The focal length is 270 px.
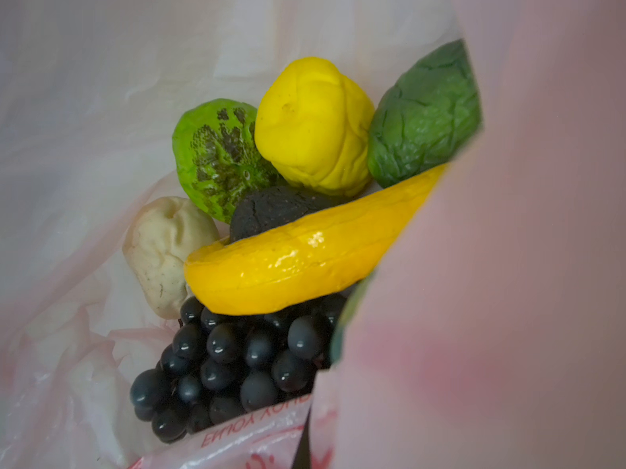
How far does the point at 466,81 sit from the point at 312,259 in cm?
8.8

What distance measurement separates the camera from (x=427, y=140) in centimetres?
10.7

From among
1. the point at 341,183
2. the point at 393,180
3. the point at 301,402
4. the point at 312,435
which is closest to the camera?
the point at 312,435

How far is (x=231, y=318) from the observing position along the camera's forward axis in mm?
140

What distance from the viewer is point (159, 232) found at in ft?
0.62

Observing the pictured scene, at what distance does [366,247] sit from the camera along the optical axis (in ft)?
0.34

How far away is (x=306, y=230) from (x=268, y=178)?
79mm

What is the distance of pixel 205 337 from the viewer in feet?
0.49

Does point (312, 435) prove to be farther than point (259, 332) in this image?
No

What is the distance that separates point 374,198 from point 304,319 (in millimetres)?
60

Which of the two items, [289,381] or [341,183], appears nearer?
[289,381]

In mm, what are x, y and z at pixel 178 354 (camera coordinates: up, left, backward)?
(-61, 72, -147)

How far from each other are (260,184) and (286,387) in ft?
0.37

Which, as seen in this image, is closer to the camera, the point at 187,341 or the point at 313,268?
the point at 313,268

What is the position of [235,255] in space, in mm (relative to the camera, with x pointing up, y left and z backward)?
(-9, 33, -118)

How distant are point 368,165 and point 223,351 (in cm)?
11.0

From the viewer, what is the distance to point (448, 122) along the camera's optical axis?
4.11 inches

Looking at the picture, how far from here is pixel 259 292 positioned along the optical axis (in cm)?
11.3

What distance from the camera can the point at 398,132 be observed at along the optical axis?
11.2 centimetres

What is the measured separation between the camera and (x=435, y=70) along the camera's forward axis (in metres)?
0.11

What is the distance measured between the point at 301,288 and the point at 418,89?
9.1cm

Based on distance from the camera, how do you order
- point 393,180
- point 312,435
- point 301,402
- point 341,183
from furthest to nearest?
point 341,183, point 393,180, point 301,402, point 312,435

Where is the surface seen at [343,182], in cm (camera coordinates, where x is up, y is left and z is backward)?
(2.5, -1.6, -14.2)
